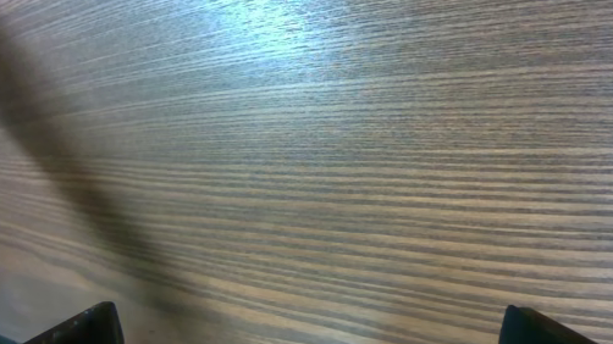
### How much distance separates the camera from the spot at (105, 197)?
roughly 341 millimetres

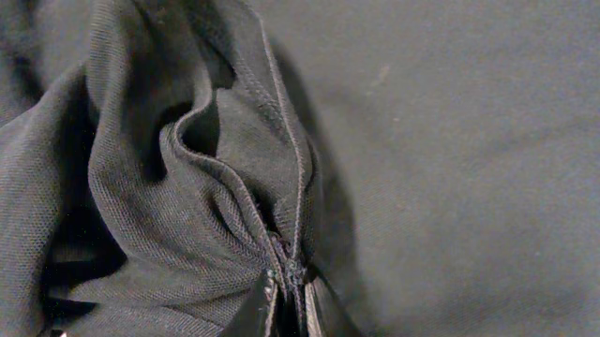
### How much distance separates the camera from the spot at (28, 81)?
roughly 142 millimetres

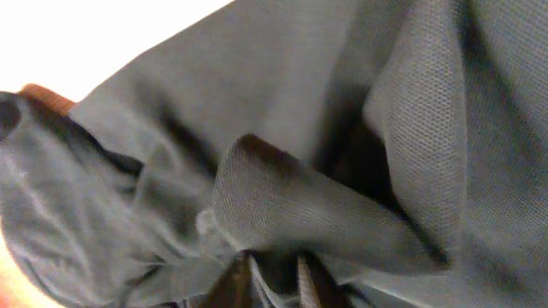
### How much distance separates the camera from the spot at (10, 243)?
roughly 222 millimetres

